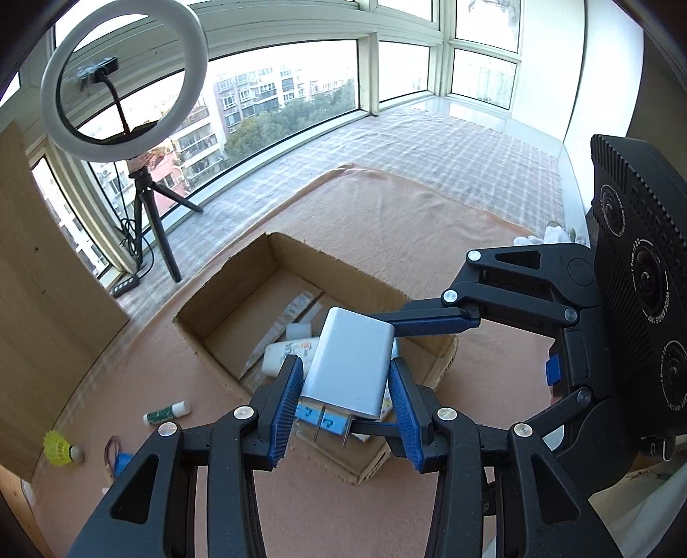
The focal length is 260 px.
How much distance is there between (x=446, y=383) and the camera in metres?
0.26

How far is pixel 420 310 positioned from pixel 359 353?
3.7 cm

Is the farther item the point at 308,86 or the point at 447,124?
the point at 447,124

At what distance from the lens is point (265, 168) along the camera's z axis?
0.58 m

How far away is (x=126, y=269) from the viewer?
38.9 centimetres

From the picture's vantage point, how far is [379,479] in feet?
0.68

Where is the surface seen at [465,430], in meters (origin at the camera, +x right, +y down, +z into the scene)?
(0.038, 0.043, 0.069)

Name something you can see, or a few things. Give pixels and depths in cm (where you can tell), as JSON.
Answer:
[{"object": "green glue stick", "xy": [165, 414], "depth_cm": 23.2}, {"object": "yellow shuttlecock", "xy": [59, 449]}, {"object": "white plug-in charger", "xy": [350, 365], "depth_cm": 11.0}, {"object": "tripod", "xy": [147, 196], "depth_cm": 31.1}, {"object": "open cardboard box", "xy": [223, 301], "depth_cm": 30.5}]

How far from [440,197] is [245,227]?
366 millimetres

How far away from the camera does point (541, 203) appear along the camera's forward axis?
0.47 m

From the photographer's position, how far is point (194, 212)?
1.597 ft

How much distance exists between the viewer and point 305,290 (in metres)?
0.34

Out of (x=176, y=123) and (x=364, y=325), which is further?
(x=176, y=123)

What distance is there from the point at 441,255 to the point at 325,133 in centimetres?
56.9

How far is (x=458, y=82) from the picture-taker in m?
1.06

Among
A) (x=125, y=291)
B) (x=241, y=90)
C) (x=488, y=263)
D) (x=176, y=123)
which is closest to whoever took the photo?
(x=488, y=263)

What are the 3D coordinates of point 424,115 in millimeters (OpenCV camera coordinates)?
(308, -690, 827)

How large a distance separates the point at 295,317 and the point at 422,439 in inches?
10.18
